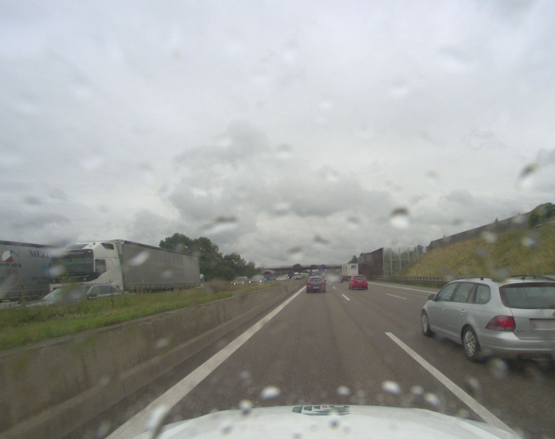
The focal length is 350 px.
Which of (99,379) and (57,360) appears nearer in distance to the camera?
(57,360)

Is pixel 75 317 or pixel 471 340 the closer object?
pixel 471 340

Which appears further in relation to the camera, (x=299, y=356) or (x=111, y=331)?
(x=299, y=356)

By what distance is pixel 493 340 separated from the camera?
469 centimetres

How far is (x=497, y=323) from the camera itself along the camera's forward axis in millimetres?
4612

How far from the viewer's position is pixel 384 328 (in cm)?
906

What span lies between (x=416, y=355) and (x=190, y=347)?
430 centimetres

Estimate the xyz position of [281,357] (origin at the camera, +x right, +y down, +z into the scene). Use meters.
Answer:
(0.10, 2.52, 6.21)

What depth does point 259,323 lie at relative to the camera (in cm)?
1102

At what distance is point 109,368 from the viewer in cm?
439

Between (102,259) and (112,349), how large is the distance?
56.5 ft

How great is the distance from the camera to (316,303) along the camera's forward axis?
18.2 meters

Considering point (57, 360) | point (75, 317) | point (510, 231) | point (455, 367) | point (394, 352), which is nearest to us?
point (57, 360)

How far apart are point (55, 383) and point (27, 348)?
0.46 metres

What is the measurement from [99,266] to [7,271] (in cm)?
409

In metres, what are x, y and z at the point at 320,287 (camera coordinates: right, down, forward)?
(3.68, 5.58, 28.25)

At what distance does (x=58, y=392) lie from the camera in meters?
3.49

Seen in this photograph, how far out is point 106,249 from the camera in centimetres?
2073

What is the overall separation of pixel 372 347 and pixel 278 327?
3744 mm

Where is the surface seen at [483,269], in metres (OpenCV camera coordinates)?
(22.53, 5.22, 35.52)

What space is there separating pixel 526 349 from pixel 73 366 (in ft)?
17.5

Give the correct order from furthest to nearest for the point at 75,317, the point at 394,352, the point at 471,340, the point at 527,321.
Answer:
the point at 394,352 > the point at 75,317 > the point at 471,340 > the point at 527,321

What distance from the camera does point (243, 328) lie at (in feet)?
33.2
